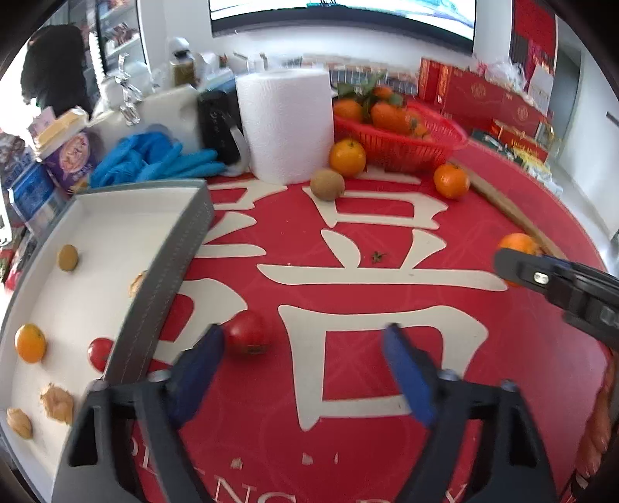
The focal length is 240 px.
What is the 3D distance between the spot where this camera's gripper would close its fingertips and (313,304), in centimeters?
1.4

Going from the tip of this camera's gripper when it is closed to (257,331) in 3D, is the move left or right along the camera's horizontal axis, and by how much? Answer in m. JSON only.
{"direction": "left", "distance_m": 0.021}

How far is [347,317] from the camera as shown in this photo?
130 millimetres

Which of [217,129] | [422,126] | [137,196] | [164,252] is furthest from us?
[422,126]

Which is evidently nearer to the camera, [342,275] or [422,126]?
[342,275]

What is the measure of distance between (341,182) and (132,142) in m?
0.216

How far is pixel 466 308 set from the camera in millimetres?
127

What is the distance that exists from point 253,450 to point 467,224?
0.229 metres

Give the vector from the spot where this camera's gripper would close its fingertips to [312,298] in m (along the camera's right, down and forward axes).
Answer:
(0.006, -0.015, 0.007)

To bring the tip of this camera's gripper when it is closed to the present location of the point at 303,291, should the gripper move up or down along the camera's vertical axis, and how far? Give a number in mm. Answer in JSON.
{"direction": "up", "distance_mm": 19}

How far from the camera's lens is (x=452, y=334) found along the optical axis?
0.388 feet

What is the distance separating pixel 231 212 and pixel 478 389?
196 millimetres

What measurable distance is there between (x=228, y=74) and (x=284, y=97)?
0.174 m

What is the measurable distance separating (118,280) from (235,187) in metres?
0.133

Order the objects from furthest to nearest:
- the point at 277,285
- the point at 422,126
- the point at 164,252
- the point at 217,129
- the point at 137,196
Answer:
the point at 422,126 > the point at 217,129 > the point at 137,196 > the point at 277,285 > the point at 164,252

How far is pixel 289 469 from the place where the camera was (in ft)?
0.266

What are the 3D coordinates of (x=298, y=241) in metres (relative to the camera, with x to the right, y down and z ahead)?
(-0.003, -0.016, 0.164)

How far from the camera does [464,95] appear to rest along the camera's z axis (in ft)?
2.690

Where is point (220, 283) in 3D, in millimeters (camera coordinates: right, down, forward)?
(-53, 12, 145)

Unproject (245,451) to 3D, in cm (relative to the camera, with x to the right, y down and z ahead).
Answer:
(-2.8, 9.0, 8.6)

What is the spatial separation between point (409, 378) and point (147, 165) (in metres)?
0.267

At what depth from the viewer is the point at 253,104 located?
0.494 ft

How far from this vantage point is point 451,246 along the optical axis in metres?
0.159

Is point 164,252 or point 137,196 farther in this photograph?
point 137,196

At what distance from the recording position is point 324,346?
0.393ft

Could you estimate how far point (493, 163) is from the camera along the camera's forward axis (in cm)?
26.3

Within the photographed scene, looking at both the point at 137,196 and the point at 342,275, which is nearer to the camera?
the point at 342,275
